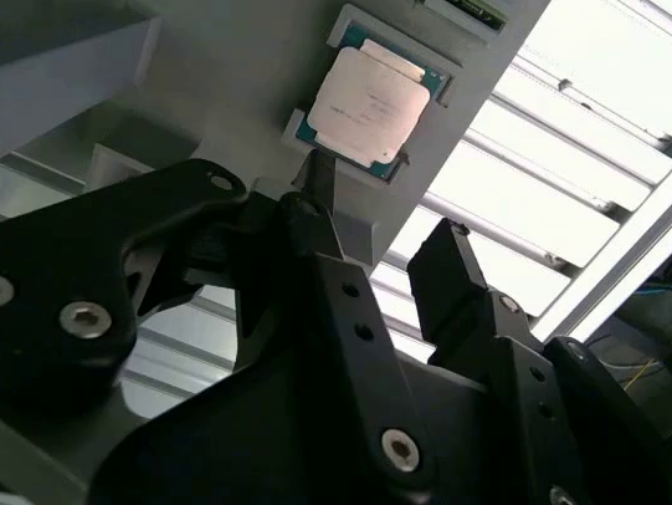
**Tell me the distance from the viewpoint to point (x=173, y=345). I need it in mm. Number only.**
313

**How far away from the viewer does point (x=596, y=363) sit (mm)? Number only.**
108

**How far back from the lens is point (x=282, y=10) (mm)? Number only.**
202

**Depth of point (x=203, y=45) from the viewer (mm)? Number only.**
211

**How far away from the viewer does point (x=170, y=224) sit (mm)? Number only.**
92

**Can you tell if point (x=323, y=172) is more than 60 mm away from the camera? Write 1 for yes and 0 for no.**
1

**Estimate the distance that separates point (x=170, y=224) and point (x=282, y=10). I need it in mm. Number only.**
146

